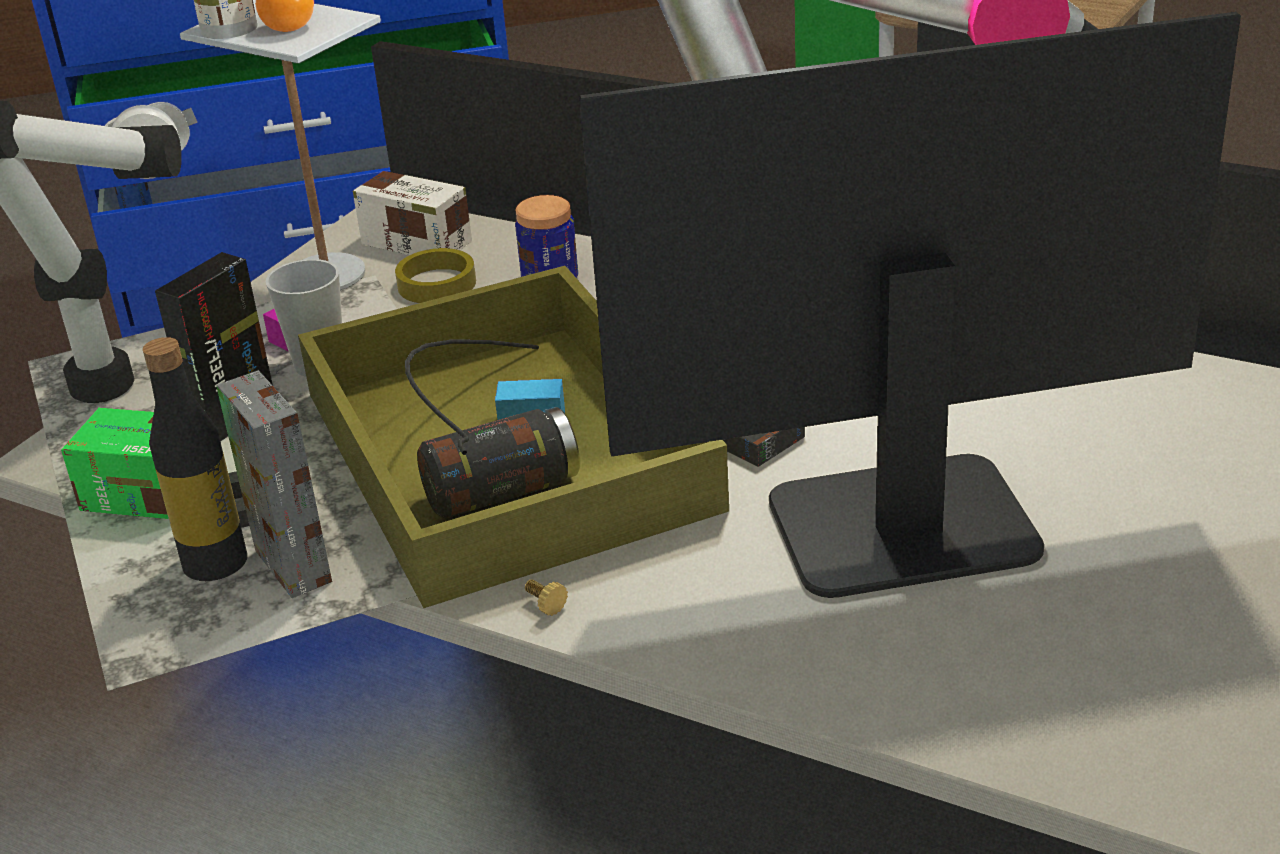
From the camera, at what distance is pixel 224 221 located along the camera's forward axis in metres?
2.63

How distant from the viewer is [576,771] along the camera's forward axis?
2174 mm

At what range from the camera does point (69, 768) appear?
88.05 inches

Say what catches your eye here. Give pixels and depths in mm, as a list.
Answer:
- bolt (548, 596): 1441 mm

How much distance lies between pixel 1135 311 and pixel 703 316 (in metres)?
0.38

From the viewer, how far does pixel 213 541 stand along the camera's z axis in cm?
150.6

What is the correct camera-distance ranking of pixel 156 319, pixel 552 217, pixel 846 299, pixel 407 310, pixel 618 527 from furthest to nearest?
pixel 156 319 > pixel 552 217 > pixel 407 310 > pixel 618 527 > pixel 846 299

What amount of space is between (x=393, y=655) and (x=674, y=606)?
1020 mm

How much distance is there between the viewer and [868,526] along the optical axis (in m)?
1.52

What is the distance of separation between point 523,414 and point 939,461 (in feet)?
1.29

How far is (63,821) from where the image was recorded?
7.073ft

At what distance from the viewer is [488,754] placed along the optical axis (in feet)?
7.25

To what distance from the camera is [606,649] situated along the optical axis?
1.42 m

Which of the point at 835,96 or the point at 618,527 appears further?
the point at 618,527

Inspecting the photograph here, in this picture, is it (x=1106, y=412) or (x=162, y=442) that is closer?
(x=162, y=442)

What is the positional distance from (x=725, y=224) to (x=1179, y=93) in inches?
14.88

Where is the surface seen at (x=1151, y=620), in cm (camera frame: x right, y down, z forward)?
(42.8, 16.2, 140.4)

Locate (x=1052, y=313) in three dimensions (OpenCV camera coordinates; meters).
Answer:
(0.352, -0.097, 1.431)
